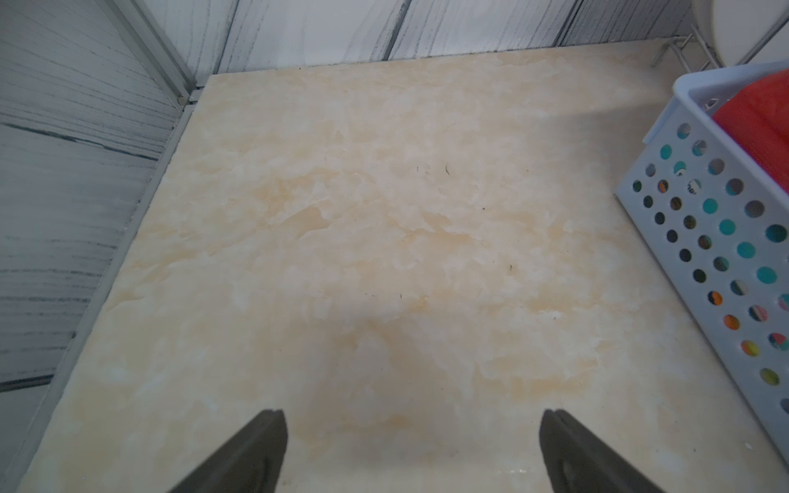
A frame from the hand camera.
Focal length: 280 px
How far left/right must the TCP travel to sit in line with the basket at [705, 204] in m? 0.183 to the right
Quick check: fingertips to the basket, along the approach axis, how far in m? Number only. 0.101
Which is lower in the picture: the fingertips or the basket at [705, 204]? the fingertips
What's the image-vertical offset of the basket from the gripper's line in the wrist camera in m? 0.041 up
